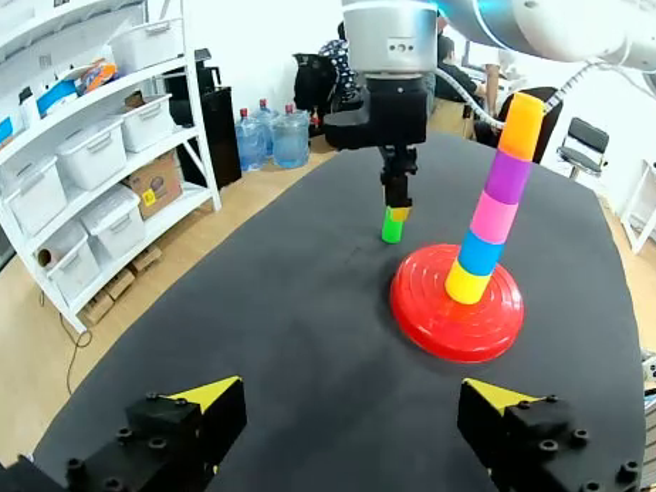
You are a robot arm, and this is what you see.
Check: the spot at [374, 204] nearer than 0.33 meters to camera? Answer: No
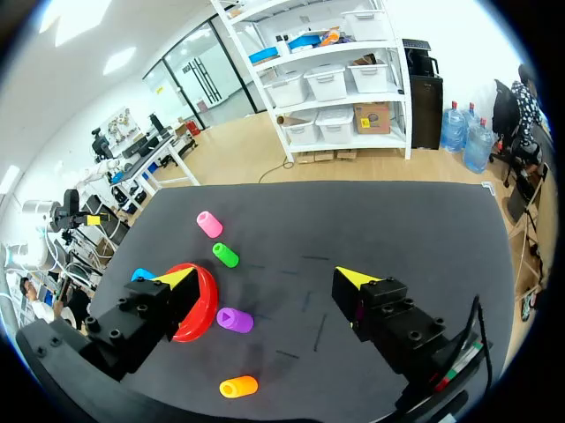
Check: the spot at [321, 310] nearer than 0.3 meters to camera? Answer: Yes
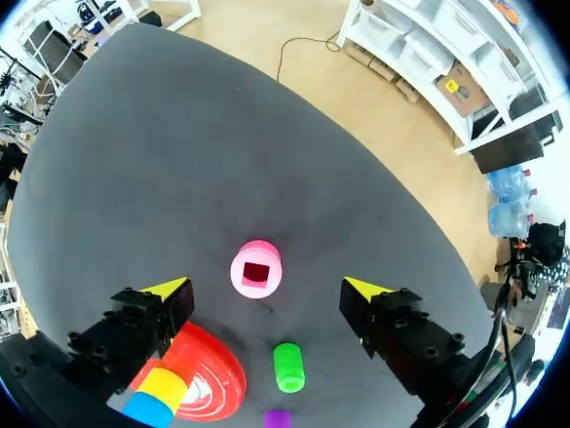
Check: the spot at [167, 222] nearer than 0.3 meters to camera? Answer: Yes
